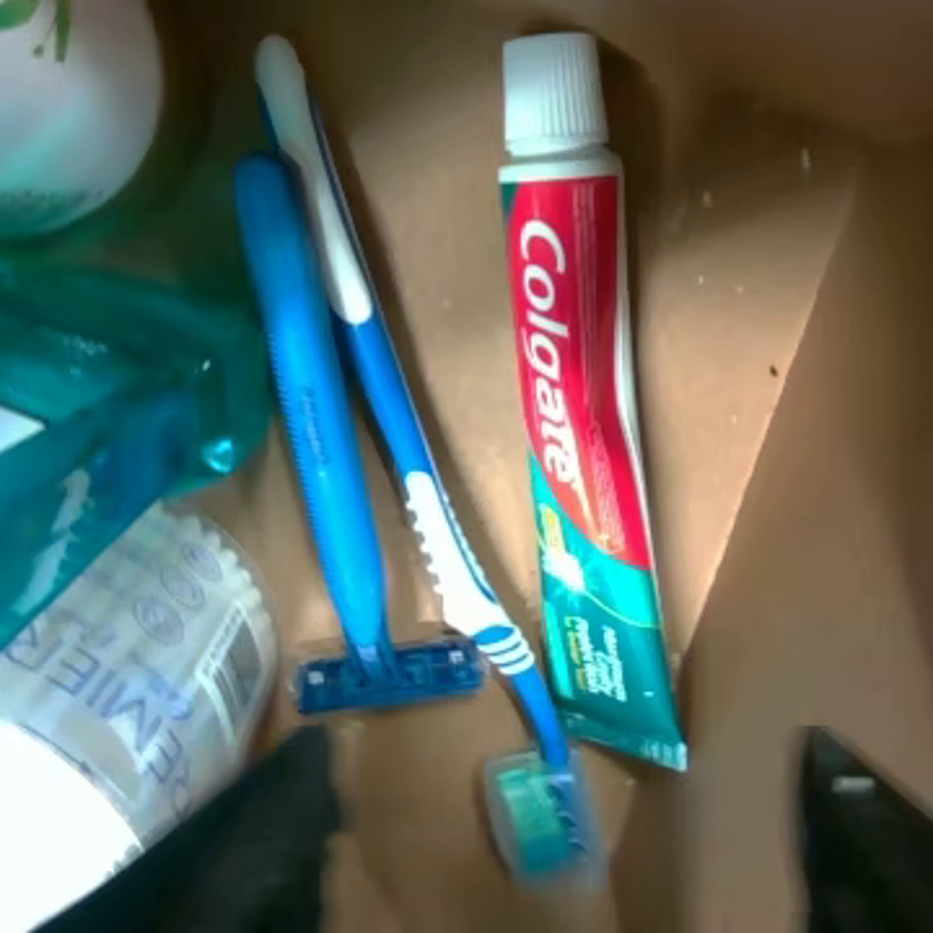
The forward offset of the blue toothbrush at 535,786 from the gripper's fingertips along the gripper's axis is 0.075 m.
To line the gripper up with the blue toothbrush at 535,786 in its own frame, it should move 0.007 m left and 0.083 m down.
